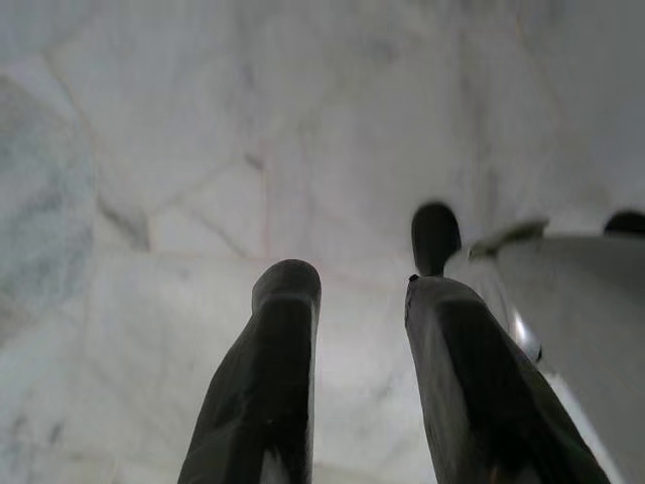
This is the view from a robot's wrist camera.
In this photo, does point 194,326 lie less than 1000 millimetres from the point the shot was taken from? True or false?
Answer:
True.
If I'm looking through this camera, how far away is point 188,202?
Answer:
Point 188,202 is at a depth of 683 millimetres.
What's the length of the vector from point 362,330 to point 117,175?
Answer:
In the real scene, point 362,330 and point 117,175 are separated by 485 millimetres, point to point.
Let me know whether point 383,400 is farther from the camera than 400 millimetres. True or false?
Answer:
True.
